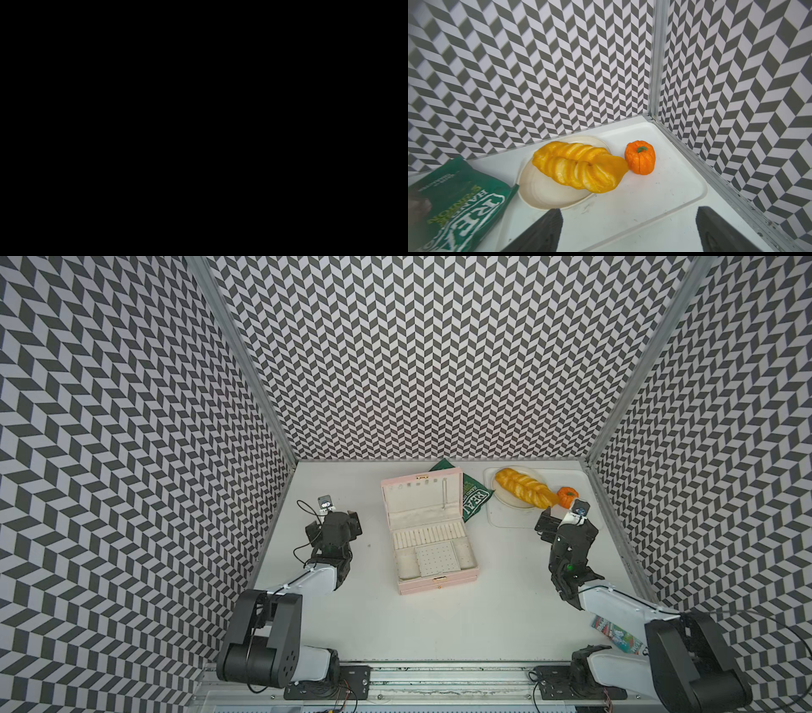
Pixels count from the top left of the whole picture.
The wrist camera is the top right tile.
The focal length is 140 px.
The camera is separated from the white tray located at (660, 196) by 276 millimetres.
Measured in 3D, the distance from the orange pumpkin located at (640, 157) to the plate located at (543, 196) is 209 millimetres.
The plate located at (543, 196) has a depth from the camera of 282 millimetres.
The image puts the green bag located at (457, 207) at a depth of 255 millimetres.
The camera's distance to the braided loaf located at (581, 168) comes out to 256 millimetres.
